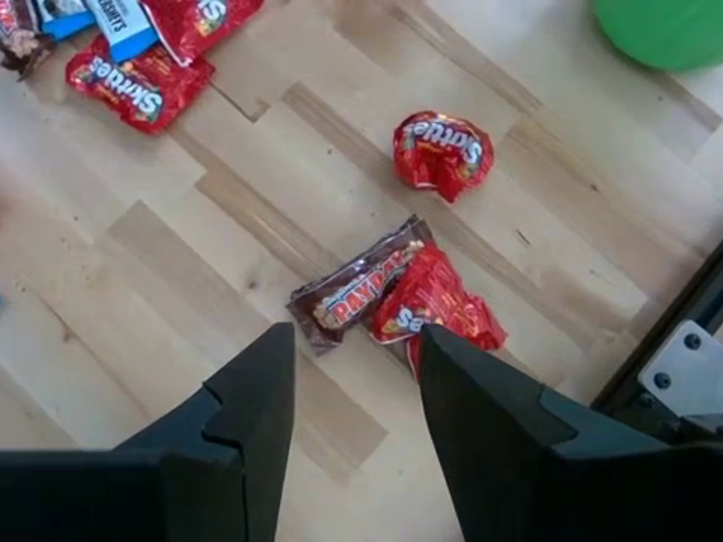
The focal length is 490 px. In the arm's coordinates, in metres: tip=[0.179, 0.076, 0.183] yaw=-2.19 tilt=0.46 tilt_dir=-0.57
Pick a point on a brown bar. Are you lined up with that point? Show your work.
Brown bar: pixel (362, 286)
Spot straight below the gripper: (347, 328)
Gap right in the picture ≈ 0.008 m
Gap up in the picture ≈ 0.024 m
Picture right, in the arm's axes = (cos(yaw), sin(yaw)) = (cos(-2.19), sin(-2.19)) = (-0.580, -0.814)
Picture up, in the arm's axes = (-sin(yaw), cos(yaw)) = (0.814, -0.580)
Move = gap right * picture right + gap up * picture up = 0.008 * (-0.580, -0.814) + 0.024 * (0.814, -0.580) = (0.015, -0.020) m
Target = tip + move = (0.179, 0.076) + (0.015, -0.020) = (0.194, 0.056) m
Length of the move = sqrt(0.015^2 + (-0.020)^2) = 0.025 m
Lined up (within 0.02 m)? 0.025 >= 0.02, so no
